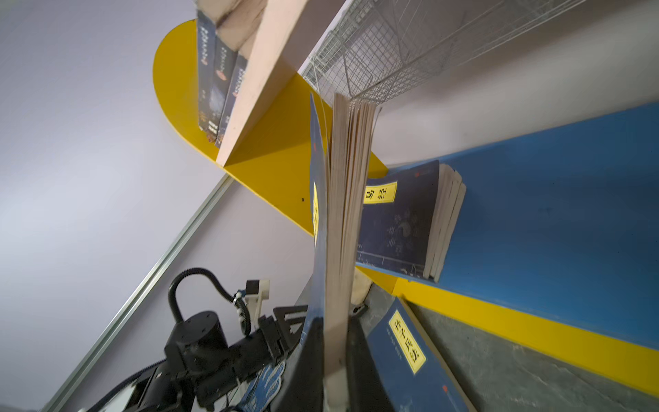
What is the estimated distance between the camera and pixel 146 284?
60.1cm

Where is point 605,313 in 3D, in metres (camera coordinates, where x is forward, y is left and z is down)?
(0.159, -0.189, 0.075)

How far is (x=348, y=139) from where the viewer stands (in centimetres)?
8.4

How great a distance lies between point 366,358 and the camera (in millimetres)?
71

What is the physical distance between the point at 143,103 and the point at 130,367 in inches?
25.40

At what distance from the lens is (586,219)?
19.5 cm

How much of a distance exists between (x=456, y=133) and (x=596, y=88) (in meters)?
0.226

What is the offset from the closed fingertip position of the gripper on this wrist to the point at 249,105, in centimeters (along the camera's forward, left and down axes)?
(5.7, 5.4, -10.8)

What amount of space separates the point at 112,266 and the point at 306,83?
648 mm

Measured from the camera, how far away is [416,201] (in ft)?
0.968

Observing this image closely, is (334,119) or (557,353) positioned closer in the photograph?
(334,119)

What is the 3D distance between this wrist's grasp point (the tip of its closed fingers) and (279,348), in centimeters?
34.6

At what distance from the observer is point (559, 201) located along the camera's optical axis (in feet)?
0.711

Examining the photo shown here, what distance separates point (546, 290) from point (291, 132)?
356mm

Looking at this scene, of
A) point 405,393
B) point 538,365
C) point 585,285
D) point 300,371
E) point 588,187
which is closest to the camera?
point 300,371

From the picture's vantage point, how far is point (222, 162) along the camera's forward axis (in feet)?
0.983

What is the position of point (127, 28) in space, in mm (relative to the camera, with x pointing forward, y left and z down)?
(590, 526, -408)

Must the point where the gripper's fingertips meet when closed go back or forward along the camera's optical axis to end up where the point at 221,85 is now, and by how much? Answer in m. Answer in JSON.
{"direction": "forward", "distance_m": 0.088}

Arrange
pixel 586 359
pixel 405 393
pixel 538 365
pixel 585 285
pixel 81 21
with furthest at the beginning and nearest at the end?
pixel 81 21 → pixel 405 393 → pixel 538 365 → pixel 586 359 → pixel 585 285

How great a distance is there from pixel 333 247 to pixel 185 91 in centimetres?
33.1

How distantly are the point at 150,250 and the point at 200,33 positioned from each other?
0.661m

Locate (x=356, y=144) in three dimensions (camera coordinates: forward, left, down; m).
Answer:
(0.084, -0.009, -0.019)

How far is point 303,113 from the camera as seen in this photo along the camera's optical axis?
397 mm

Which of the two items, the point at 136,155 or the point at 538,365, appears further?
the point at 136,155

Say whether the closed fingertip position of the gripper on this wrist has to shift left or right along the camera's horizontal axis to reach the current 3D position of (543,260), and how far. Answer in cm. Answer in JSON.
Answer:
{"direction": "right", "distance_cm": 18.7}

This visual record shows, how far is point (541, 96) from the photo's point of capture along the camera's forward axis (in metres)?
0.387

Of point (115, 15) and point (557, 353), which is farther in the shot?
point (115, 15)
